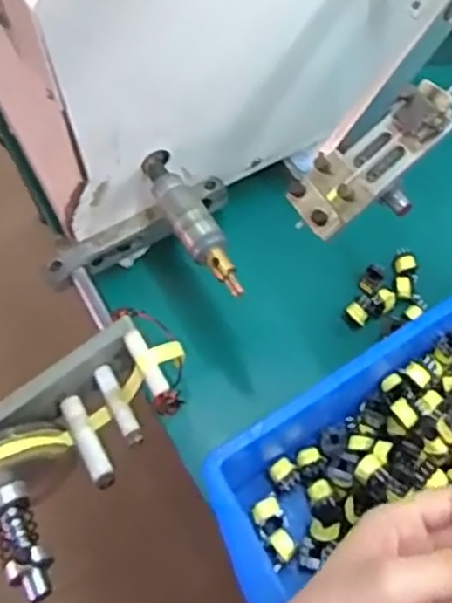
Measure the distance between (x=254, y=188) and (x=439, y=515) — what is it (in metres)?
0.356

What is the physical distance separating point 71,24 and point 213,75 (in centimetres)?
12.7

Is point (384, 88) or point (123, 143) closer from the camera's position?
point (384, 88)

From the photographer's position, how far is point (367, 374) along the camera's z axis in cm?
51.6

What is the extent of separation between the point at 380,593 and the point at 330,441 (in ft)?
0.656

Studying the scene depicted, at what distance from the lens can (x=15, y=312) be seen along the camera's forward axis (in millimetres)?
1868

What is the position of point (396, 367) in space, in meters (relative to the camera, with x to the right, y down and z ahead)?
(0.128, 0.047, 0.522)

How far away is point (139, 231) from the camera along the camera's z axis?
59.3cm

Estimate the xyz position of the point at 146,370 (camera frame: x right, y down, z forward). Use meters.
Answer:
(-0.053, 0.044, 0.522)

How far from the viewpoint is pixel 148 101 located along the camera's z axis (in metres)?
0.496

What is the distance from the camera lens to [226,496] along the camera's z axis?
46.9 cm

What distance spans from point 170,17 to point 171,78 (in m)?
0.053

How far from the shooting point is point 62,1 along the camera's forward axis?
0.392 metres

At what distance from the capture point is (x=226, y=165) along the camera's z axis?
0.611 m

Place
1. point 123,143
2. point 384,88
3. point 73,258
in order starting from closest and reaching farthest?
point 384,88, point 123,143, point 73,258

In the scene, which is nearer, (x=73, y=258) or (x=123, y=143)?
(x=123, y=143)

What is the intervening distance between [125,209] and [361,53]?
0.241 m

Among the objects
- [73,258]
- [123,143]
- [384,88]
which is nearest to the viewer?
[384,88]

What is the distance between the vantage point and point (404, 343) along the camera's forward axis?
0.507 meters

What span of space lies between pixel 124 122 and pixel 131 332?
0.154m

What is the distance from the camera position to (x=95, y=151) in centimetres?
50.9

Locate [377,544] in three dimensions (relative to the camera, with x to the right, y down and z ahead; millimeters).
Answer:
(75, 114, 357)

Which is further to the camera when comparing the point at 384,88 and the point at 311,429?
the point at 311,429
